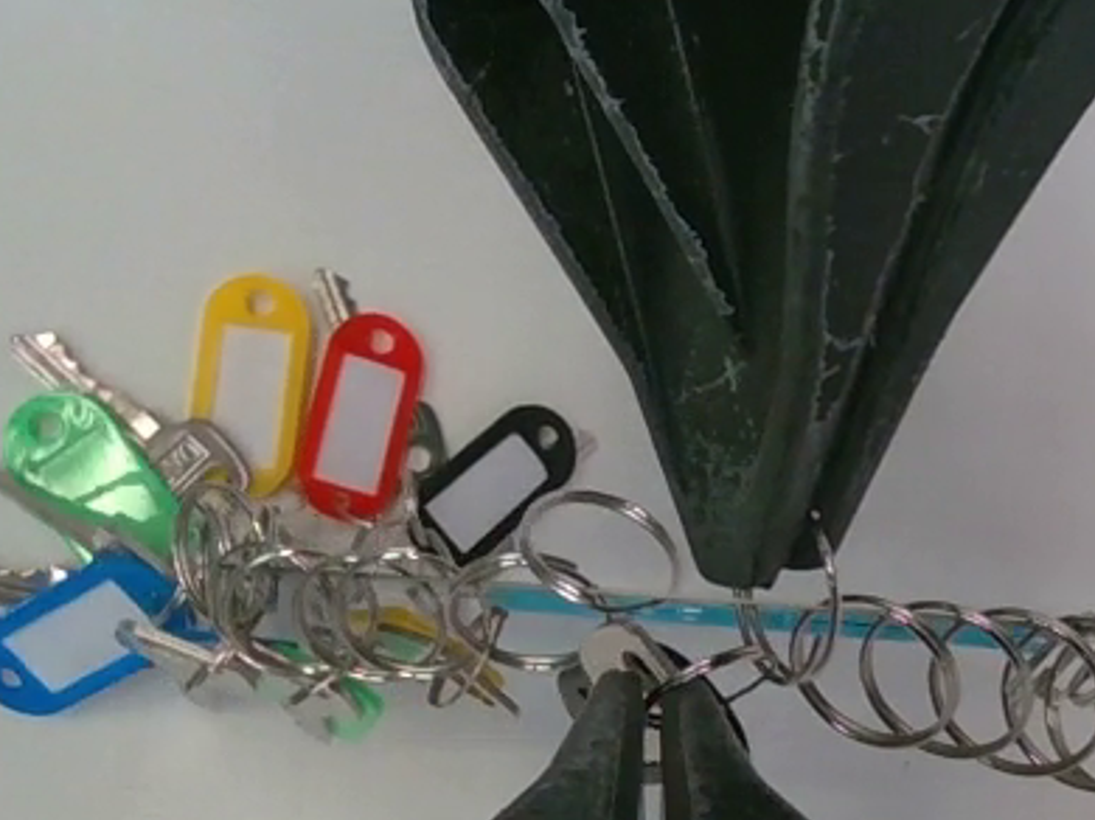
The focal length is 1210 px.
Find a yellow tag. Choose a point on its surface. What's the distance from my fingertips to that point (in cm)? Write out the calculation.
Where the fingertips would meet: at (649, 699), depth: about 14.9 cm
Yellow tag: at (254, 321), depth: about 26.1 cm
Forward = object depth - fingertip depth = 26.1 - 14.9 = 11.2 cm
Right of the fingertips: about -8.7 cm
Down from the fingertips: about -6.9 cm
Distance = sqrt(forward^2 + right^2 + down^2) = sqrt(11.2^2 + (-8.7)^2 + (-6.9)^2) = 15.8 cm
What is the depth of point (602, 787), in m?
0.10
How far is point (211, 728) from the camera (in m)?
0.25
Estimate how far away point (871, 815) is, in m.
0.32
